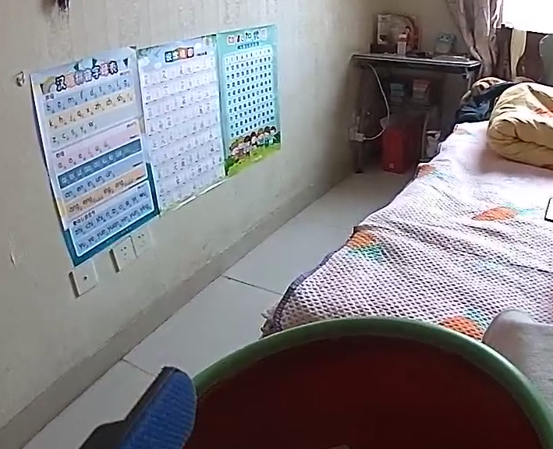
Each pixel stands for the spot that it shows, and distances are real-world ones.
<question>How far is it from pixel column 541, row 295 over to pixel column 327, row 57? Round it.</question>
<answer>6 ft</answer>
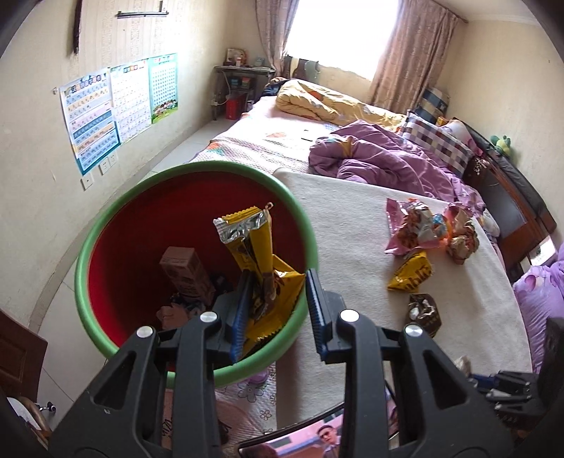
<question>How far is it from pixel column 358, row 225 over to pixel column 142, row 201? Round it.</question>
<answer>1 ft</answer>
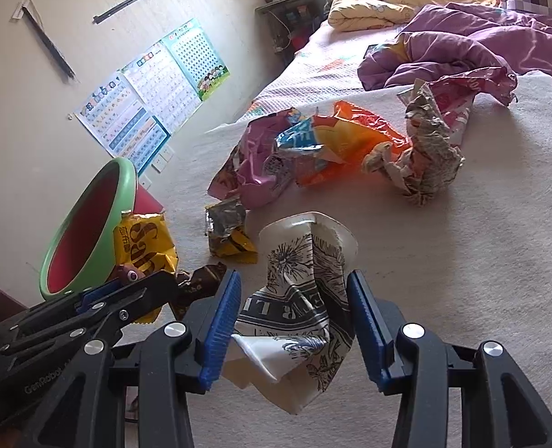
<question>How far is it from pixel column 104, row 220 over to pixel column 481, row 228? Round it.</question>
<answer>2 ft</answer>
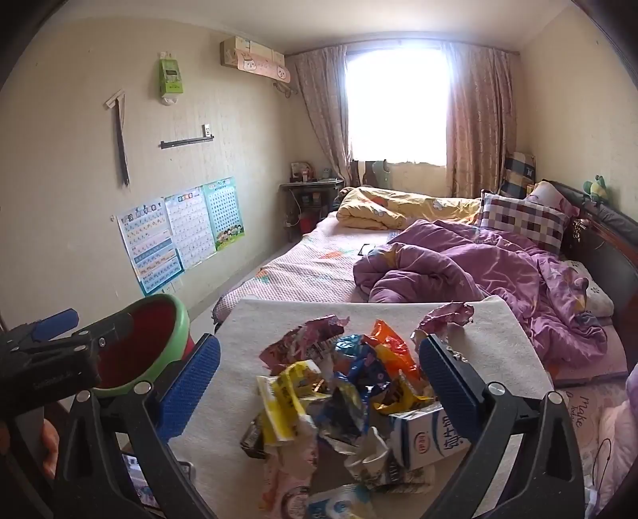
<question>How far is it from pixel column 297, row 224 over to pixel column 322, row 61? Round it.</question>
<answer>7 ft</answer>
